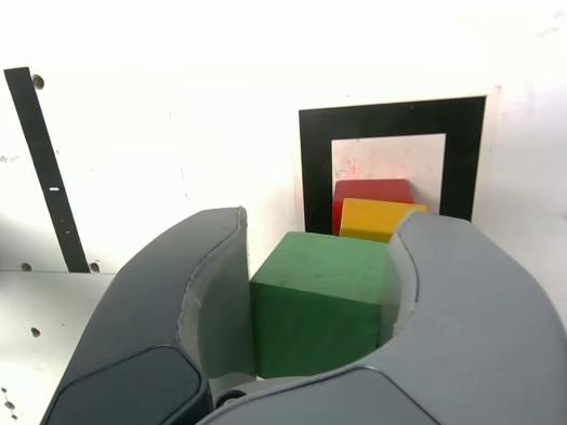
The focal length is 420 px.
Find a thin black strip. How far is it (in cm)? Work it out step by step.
Position in the image: (20, 82)
Edges: (15, 68), (80, 271)
Size in pixels = sqrt((80 - 15)**2 + (271 - 68)**2) = 213 px
Physical size ~ 14.8 cm
Distance from the camera = focal length * physical size / size in pixels = 420 * 14.8 / 213 = 29.2 cm
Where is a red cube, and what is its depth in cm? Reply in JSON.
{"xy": [395, 190], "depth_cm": 23.2}
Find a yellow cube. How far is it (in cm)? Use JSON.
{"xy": [369, 220], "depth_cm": 18.9}
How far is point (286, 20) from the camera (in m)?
0.224
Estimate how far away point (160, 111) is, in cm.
26.1
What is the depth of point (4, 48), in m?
0.267
